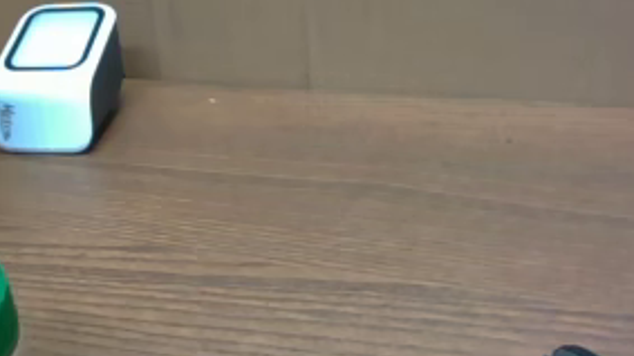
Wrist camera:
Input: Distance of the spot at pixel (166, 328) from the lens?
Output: 38.3 centimetres
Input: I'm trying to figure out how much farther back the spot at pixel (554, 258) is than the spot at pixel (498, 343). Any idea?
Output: 5.9 centimetres
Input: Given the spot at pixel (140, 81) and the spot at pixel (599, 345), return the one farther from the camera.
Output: the spot at pixel (140, 81)
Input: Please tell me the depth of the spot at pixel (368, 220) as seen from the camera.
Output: 46.8 centimetres
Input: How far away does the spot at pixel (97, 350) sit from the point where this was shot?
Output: 36.7 centimetres
